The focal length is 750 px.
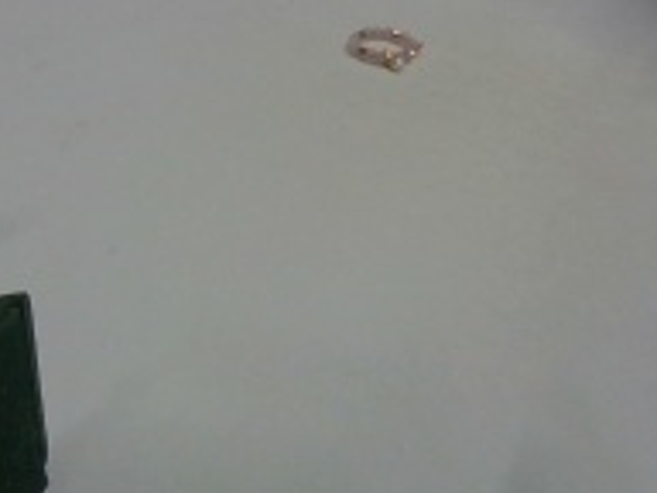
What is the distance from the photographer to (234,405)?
0.546 ft

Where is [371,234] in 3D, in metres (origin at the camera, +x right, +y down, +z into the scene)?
(0.012, -0.003, 0.216)

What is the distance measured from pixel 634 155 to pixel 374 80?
0.097 metres

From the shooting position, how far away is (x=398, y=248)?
0.699ft

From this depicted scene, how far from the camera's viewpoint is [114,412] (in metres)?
0.162

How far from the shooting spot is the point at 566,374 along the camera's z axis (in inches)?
7.16

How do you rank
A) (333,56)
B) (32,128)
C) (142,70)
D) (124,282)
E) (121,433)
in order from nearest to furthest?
(121,433), (124,282), (32,128), (142,70), (333,56)

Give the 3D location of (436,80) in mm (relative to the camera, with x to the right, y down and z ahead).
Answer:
(41, -63, 288)

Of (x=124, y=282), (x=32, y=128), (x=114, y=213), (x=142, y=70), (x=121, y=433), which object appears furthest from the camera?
(x=142, y=70)

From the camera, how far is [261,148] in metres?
0.244

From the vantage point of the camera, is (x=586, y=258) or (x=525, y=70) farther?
(x=525, y=70)

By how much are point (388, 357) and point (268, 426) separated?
0.036 m

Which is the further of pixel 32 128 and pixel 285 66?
pixel 285 66

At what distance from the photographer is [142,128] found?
247 millimetres

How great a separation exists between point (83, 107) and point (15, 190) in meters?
0.048

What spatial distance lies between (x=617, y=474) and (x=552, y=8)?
0.818ft

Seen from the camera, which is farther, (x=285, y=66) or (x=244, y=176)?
(x=285, y=66)

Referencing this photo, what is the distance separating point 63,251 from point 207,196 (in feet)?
0.147

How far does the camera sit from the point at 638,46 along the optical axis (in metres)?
0.328

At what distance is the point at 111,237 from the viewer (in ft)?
0.674

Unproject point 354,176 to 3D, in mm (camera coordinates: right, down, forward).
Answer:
(8, -22, 237)

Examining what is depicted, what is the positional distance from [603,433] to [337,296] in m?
0.074

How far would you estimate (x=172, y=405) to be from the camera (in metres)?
0.165
